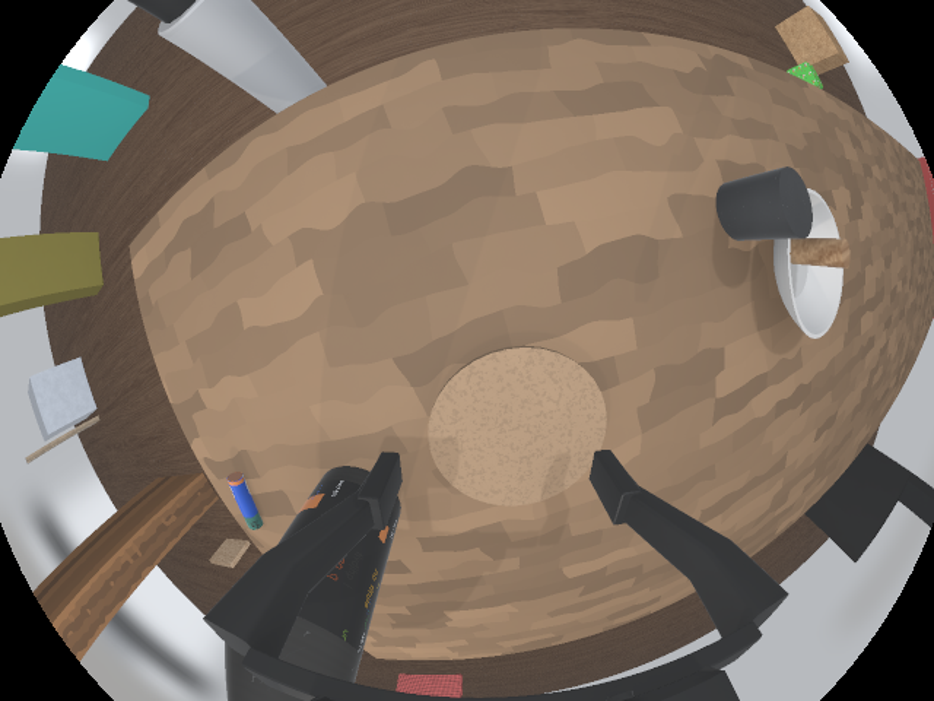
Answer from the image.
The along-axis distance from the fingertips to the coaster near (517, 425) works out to 1.4 in.
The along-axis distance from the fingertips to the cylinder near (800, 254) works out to 0.9 in.
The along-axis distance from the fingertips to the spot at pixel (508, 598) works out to 1.8 in.
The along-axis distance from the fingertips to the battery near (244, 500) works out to 1.1 in.
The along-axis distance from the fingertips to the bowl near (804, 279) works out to 1.4 in.
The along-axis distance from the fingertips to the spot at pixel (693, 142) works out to 1.4 in.
